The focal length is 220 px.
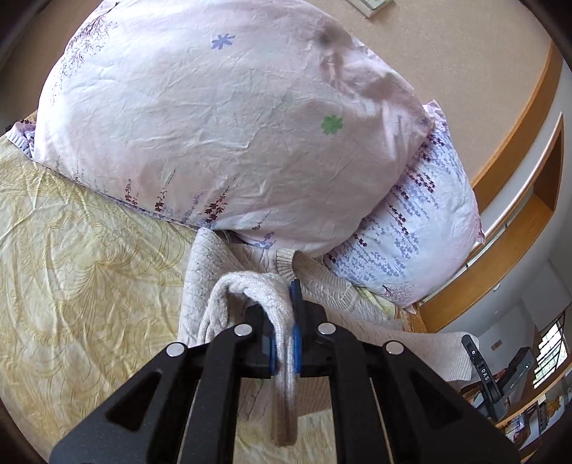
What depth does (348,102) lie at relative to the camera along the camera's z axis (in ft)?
0.65

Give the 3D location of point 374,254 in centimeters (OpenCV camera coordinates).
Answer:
(17.9, 4.2, 41.3)

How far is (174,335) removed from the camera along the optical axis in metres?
0.17

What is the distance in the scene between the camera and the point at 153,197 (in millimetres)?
204

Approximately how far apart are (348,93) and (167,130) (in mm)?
190

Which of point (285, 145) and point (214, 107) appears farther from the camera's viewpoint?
point (285, 145)

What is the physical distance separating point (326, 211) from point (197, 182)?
0.17m

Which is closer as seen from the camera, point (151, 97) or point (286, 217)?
point (151, 97)

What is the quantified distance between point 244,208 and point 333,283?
0.796 feet

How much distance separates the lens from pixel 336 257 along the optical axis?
426 mm

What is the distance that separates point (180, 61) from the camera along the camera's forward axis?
12.8cm

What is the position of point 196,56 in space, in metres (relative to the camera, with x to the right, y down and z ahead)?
(-0.076, -0.151, 0.130)

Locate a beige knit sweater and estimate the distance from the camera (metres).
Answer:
[222, 264], 0.234 metres

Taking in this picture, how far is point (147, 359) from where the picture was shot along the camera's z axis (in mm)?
136

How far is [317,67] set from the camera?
6.66 inches

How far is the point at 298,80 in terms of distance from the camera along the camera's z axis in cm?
16.7

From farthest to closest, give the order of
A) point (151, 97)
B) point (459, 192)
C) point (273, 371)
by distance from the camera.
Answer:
point (459, 192), point (151, 97), point (273, 371)

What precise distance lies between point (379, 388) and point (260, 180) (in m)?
0.20
